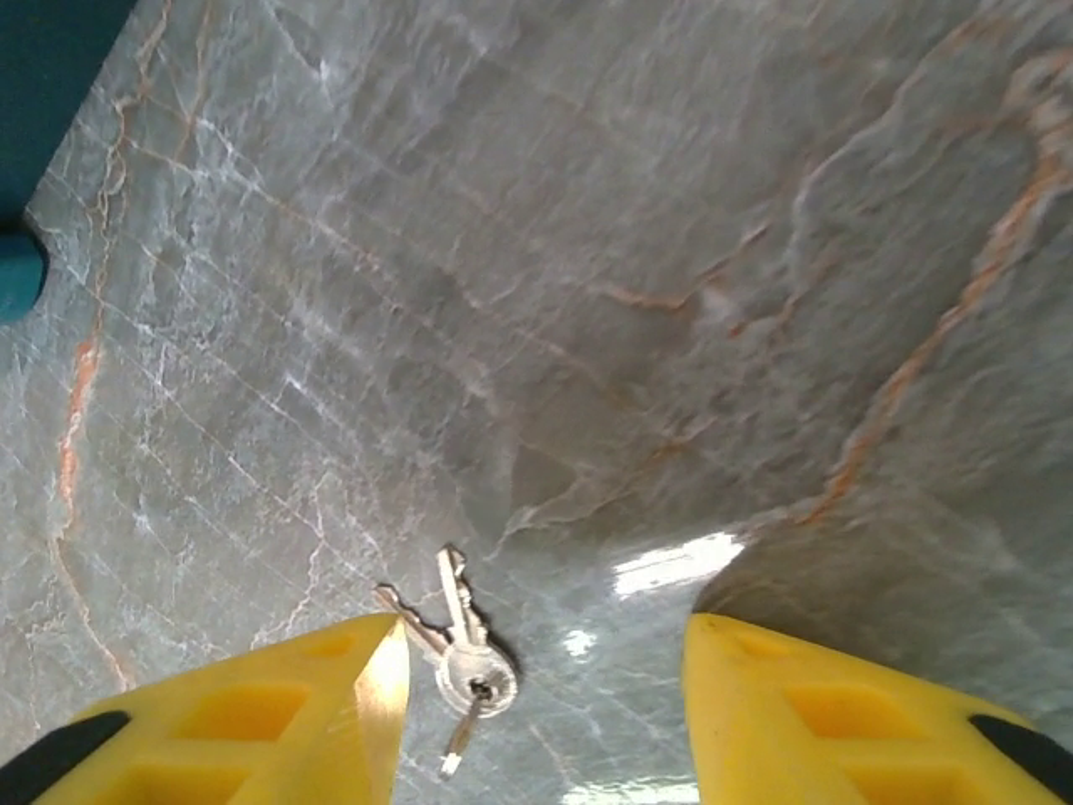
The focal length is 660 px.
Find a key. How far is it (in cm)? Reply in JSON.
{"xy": [426, 638], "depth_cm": 11.7}
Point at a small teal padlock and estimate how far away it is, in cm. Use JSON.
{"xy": [20, 255], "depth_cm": 12.3}
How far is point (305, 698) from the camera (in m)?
0.068
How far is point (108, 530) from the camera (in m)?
0.155
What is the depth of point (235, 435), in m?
0.121
